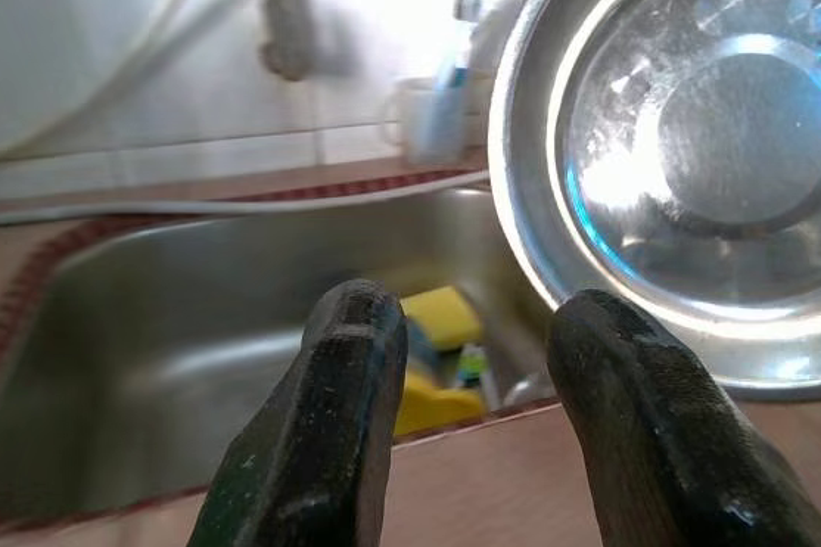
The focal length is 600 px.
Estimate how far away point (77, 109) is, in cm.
50.3
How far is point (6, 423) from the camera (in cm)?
31.3
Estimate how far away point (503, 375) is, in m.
0.55
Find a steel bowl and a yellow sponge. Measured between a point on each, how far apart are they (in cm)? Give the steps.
Steel bowl: pixel (694, 139), depth ≈ 17.3 cm
Yellow sponge: pixel (442, 313), depth ≈ 58.3 cm
Offset in the image plane ≈ 10.8 cm
Depth offset = 58.3 - 17.3 = 41.0 cm
Total distance = √(offset in the image plane² + depth offset²) = √(10.8² + 41.0²) = 42.4 cm
